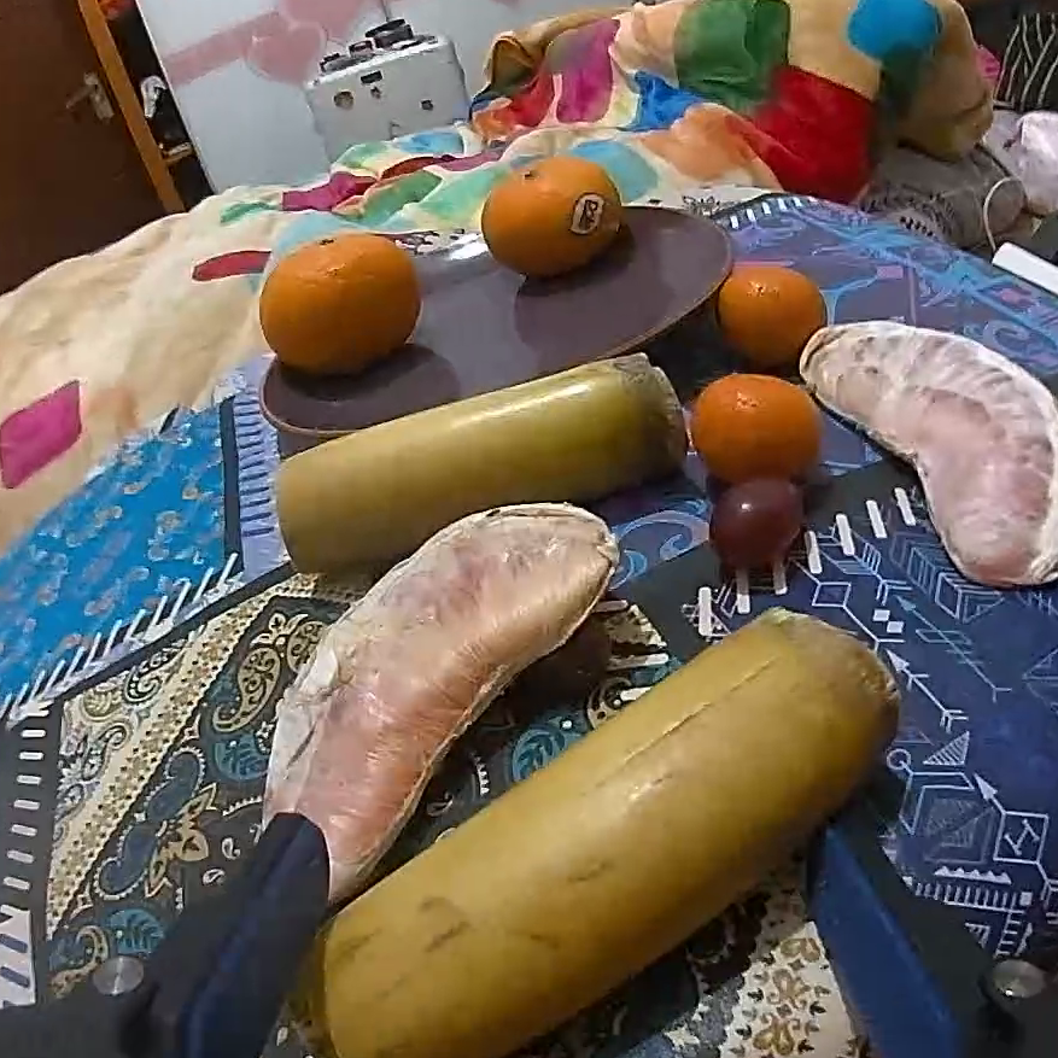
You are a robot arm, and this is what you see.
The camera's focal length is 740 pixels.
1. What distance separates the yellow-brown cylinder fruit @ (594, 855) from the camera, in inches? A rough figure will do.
4
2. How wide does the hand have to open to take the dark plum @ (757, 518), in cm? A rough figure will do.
2
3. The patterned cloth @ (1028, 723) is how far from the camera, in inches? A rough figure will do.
5
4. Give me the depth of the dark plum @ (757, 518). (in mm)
162
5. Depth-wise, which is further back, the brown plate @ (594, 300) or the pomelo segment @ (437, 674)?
brown plate
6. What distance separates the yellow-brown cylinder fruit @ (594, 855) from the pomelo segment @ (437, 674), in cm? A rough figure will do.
6
